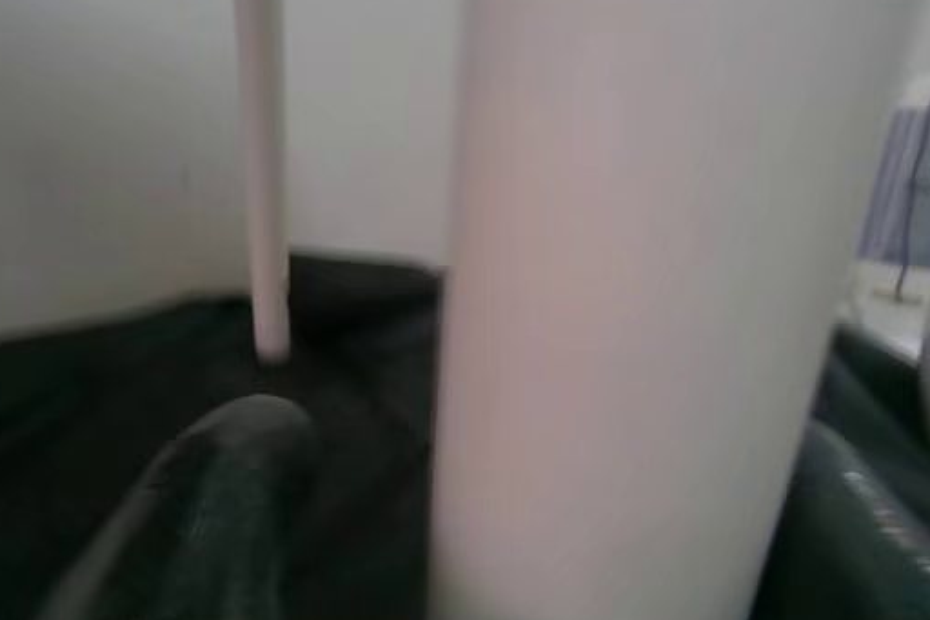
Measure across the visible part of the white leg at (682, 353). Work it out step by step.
Actual size ≈ 3.2 cm
Edge pixels: (446, 337), (817, 363)
Size in pixels = √((817 − 446)² + (363 − 337)²) = 372 px
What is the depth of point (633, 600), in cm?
6.3
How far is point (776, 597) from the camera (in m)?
0.067
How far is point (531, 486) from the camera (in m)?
0.063
